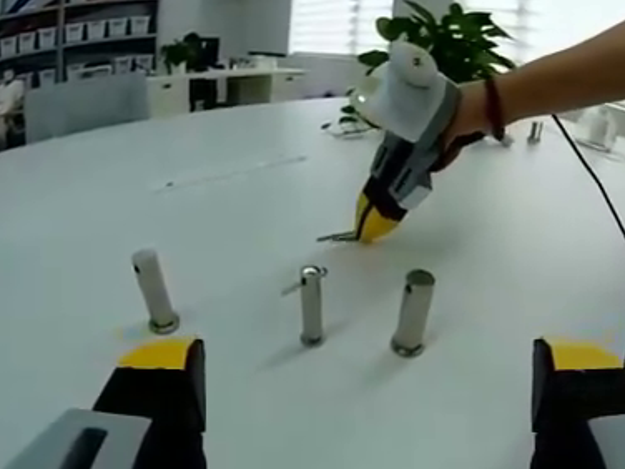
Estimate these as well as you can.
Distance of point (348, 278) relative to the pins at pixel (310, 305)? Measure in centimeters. Close to 9.8 cm.
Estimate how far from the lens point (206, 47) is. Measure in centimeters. Point (206, 47) sits about 333.1 cm away.
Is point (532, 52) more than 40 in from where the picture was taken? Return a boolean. True
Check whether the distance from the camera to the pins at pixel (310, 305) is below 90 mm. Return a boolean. False
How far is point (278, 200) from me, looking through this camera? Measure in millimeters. Depth: 476 mm.
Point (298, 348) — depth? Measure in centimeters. Estimated at 25.2 cm.
